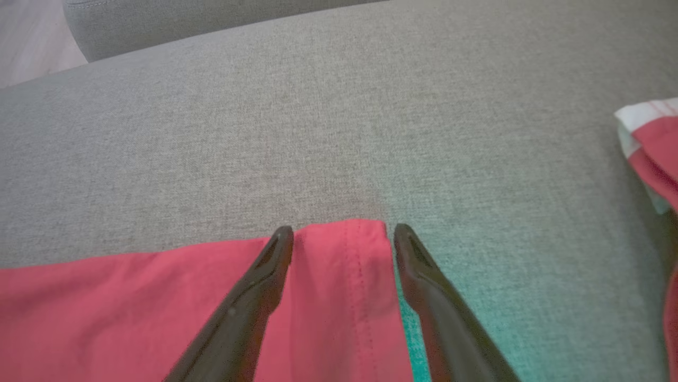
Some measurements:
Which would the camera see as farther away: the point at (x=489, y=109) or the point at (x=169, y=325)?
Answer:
point at (x=489, y=109)
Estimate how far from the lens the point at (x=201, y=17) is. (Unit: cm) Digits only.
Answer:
31.6
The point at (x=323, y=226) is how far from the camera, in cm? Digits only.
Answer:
11.1
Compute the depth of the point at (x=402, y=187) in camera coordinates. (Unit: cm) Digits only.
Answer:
11.9
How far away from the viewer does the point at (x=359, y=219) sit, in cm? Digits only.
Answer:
11.1
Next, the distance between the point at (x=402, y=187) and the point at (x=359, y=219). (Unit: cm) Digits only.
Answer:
2.6
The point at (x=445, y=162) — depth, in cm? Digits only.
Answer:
12.1
